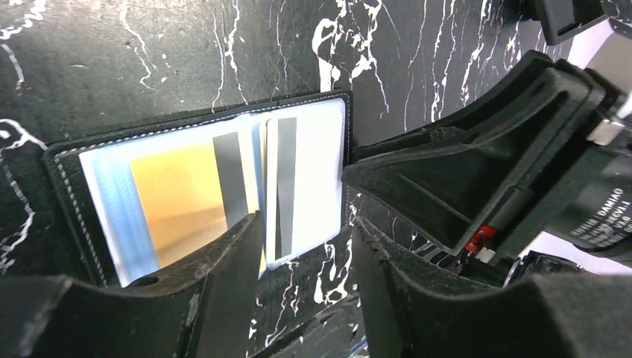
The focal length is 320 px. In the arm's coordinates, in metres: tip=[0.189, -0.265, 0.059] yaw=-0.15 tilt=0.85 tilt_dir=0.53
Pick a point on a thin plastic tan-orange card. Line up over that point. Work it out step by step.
Thin plastic tan-orange card: pixel (179, 198)
Going straight down, the gripper lands at: (261, 196)
Offset right in the image: about -0.042 m
Offset up in the image: about 0.010 m
Image right, in the arm's axes = (cos(yaw), sin(yaw)) = (cos(-0.15), sin(-0.15)) = (0.989, -0.149)
Image up, in the arm's axes = (-sin(yaw), cos(yaw)) = (0.149, 0.989)
Move = offset right * image right + offset up * image up = -0.042 * (0.989, -0.149) + 0.010 * (0.149, 0.989) = (-0.040, 0.016) m
New position = tip + move = (0.189, -0.265) + (-0.040, 0.016) = (0.149, -0.249) m
Length of the move = sqrt((-0.040)^2 + 0.016^2) = 0.043 m
Already lined up (within 0.02 m)? 0.043 >= 0.02, so no
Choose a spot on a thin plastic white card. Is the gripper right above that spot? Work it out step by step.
Thin plastic white card: pixel (313, 186)
Going straight down, the gripper lands at: (261, 196)
Offset right in the image: about 0.036 m
Offset up in the image: about -0.004 m
Image right, in the arm's axes = (cos(yaw), sin(yaw)) = (cos(-0.15), sin(-0.15)) = (0.989, -0.149)
Image up, in the arm's axes = (-sin(yaw), cos(yaw)) = (0.149, 0.989)
Move = offset right * image right + offset up * image up = 0.036 * (0.989, -0.149) + (-0.004) * (0.149, 0.989) = (0.035, -0.009) m
New position = tip + move = (0.189, -0.265) + (0.035, -0.009) = (0.224, -0.274) m
Length of the move = sqrt(0.035^2 + (-0.009)^2) = 0.036 m
Lined up (within 0.02 m)? 0.036 >= 0.02, so no
